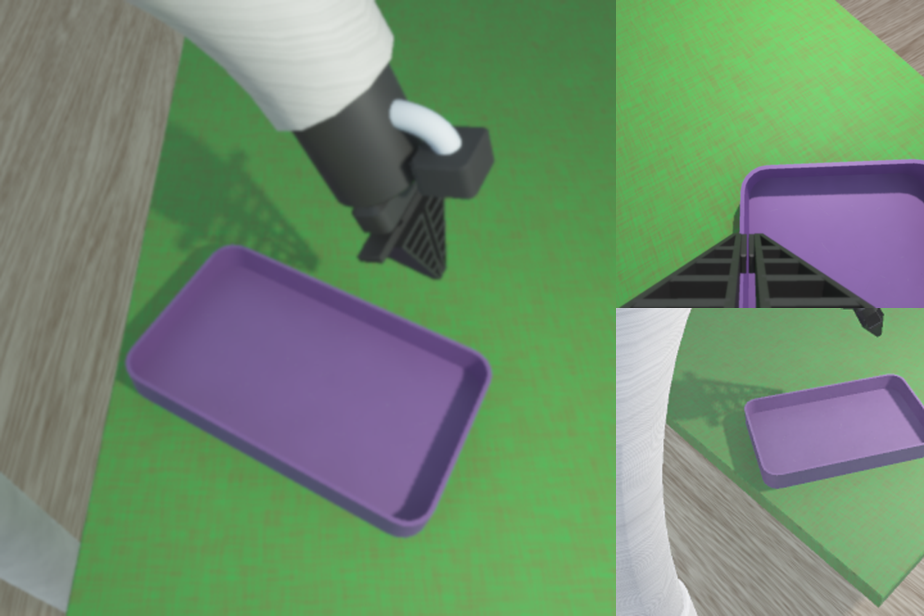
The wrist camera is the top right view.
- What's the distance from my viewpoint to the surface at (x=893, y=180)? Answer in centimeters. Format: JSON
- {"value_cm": 22.3}
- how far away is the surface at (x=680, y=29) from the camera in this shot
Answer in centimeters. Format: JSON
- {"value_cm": 31.9}
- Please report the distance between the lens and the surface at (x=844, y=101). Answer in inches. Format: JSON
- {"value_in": 10.2}
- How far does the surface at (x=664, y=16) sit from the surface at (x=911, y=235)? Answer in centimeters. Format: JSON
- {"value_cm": 39.3}
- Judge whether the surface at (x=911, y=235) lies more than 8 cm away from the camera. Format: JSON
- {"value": true}
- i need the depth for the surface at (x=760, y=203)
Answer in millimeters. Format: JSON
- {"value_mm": 222}
